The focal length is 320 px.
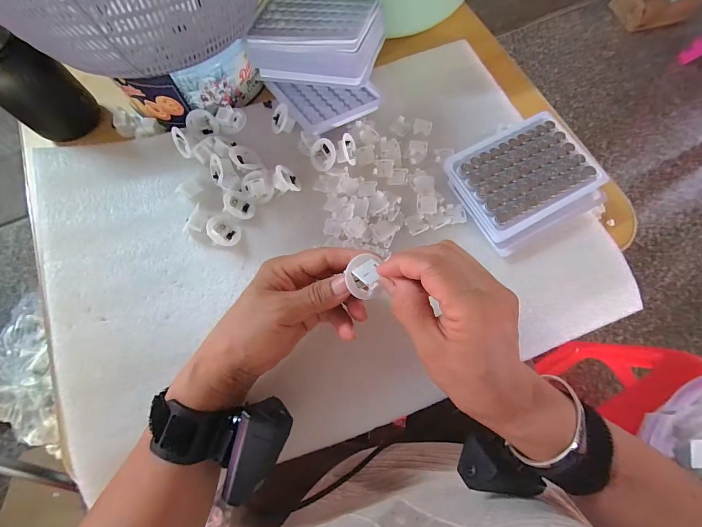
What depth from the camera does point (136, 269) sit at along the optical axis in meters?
0.312

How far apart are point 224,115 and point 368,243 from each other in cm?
21.9

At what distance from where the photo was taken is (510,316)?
0.611 feet

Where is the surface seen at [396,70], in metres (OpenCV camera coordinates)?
(0.056, -0.237, 0.388)

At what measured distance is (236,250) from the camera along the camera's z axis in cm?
32.4

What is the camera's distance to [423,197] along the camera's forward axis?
32.9 centimetres

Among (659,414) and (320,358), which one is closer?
(320,358)

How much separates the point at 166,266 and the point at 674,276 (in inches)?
56.61

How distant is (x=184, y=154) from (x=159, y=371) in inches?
8.95

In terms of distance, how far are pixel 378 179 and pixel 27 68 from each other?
1.201 feet

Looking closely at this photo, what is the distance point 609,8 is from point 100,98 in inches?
80.94

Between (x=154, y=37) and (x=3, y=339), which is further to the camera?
(x=3, y=339)

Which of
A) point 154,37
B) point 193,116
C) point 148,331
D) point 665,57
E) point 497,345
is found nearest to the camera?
point 497,345

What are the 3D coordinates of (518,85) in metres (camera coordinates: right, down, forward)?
(0.207, -0.220, 0.390)

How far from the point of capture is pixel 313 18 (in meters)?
0.329

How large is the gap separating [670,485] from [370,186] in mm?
323

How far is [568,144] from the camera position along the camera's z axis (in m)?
0.321

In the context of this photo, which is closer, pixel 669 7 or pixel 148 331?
pixel 148 331

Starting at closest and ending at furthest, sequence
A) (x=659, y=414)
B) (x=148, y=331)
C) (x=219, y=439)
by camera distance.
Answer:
(x=219, y=439) → (x=148, y=331) → (x=659, y=414)

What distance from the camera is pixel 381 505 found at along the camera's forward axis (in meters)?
0.260

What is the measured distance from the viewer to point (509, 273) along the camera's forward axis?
30.5cm

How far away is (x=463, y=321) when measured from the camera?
17.9 cm

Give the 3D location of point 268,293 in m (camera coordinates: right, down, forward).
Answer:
(-0.059, 0.021, 0.231)
